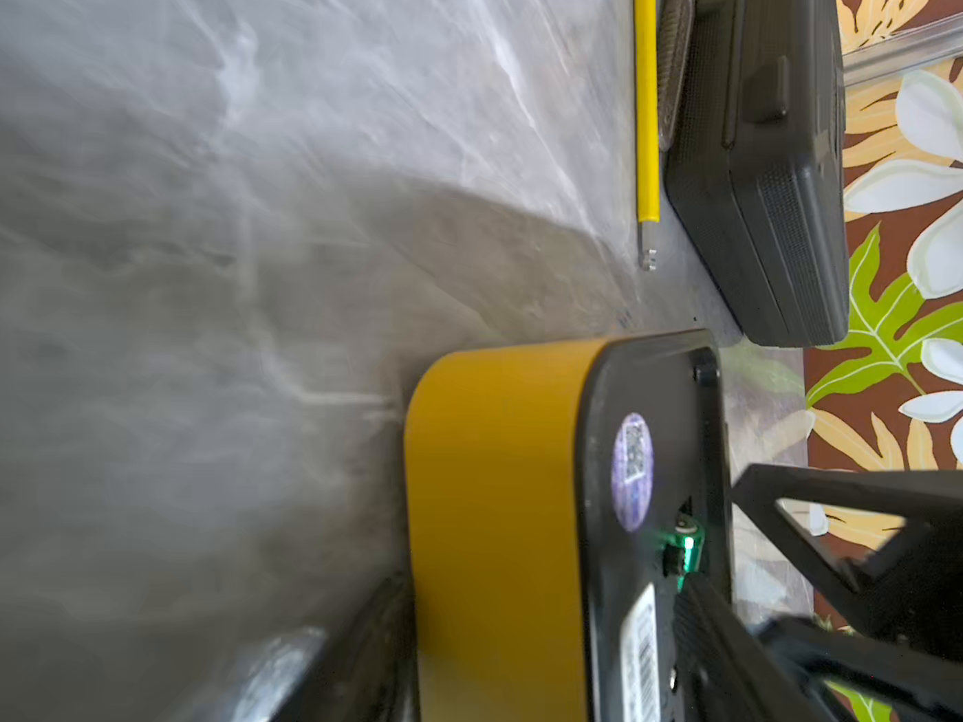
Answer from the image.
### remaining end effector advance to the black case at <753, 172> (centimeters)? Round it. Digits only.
15

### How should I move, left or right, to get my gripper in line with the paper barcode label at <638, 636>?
right

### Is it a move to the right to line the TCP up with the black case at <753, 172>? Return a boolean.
True

